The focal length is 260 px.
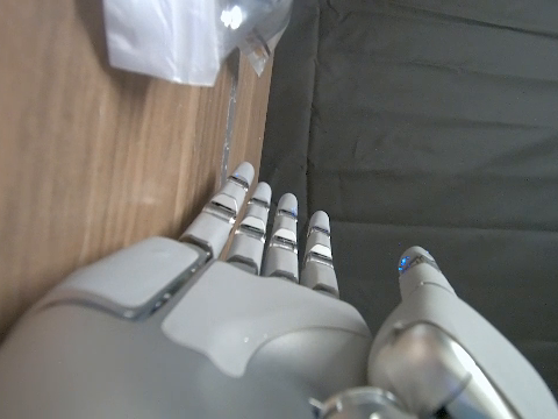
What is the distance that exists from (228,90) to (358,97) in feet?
1.16

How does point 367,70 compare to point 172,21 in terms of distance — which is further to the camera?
point 367,70

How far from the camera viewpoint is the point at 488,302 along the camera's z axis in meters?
0.51

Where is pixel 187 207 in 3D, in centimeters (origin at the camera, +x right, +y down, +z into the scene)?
(-5.1, -0.1, 15.5)

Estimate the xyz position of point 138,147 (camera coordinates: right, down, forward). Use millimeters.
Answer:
(-50, -21, 101)

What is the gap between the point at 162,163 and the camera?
0.12 m

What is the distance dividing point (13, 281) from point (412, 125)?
559 millimetres

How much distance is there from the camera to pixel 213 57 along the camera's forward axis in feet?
0.28

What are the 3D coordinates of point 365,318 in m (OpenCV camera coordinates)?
(0.180, 0.206, 0.508)

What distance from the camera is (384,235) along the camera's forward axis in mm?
499

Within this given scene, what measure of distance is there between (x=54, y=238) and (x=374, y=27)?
57.4 cm

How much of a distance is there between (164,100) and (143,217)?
0.149 ft

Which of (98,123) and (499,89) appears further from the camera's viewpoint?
(499,89)

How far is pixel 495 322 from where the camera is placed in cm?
50.9

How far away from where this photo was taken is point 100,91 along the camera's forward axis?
79 millimetres

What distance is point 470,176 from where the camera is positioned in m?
0.49

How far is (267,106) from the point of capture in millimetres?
488

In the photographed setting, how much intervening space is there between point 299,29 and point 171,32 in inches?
19.07

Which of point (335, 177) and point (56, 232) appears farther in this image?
point (335, 177)

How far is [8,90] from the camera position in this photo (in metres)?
0.06

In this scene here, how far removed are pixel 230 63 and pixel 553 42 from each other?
686 millimetres
